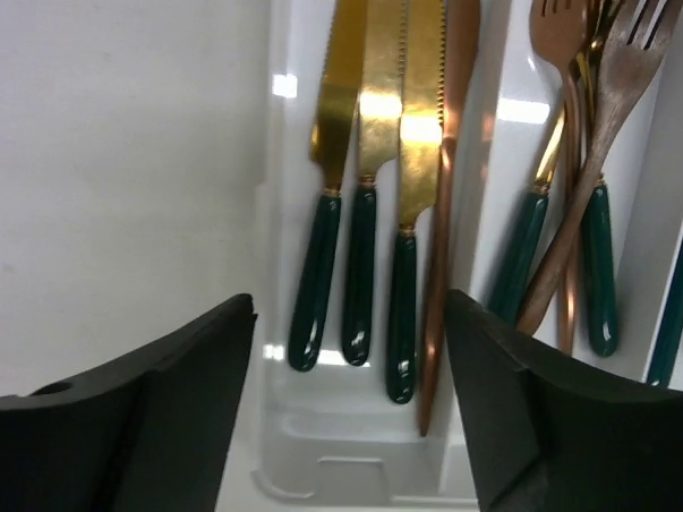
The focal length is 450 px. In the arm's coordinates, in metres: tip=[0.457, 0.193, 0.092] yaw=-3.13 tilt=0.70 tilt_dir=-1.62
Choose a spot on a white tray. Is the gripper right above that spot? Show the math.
White tray: at (335, 446)
Spot straight below the gripper: (347, 267)
Error right in the image ≈ -0.008 m
Error up in the image ≈ -0.089 m
Image right, in the arm's axes = (cos(yaw), sin(yaw)) = (cos(-3.13), sin(-3.13)) = (-1.000, -0.012)
Image up, in the arm's axes = (-sin(yaw), cos(yaw)) = (0.012, -1.000)
Move = error right × image right + error up × image up = -0.008 × (-1.000, -0.012) + (-0.089) × (0.012, -1.000) = (0.007, 0.089) m
New position = tip + move = (0.457, 0.193) + (0.007, 0.089) = (0.464, 0.282) m
Length of the move = √(0.007² + 0.089²) = 0.089 m
Lined up (within 0.02 m)? 0.089 ≥ 0.02, so no
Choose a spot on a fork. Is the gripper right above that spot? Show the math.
Fork: at (632, 52)
Spot straight below the gripper: (347, 267)
Error right in the image ≈ 0.119 m
Error up in the image ≈ 0.089 m
Image right, in the arm's axes = (cos(yaw), sin(yaw)) = (cos(-3.13), sin(-3.13)) = (-1.000, -0.012)
Image up, in the arm's axes = (-sin(yaw), cos(yaw)) = (0.012, -1.000)
Move = error right × image right + error up × image up = 0.119 × (-1.000, -0.012) + 0.089 × (0.012, -1.000) = (-0.118, -0.090) m
New position = tip + move = (0.457, 0.193) + (-0.118, -0.090) = (0.339, 0.103) m
Length of the move = √((-0.118)² + (-0.090)²) = 0.148 m
Lined up (within 0.02 m)? 0.148 ≥ 0.02, so no
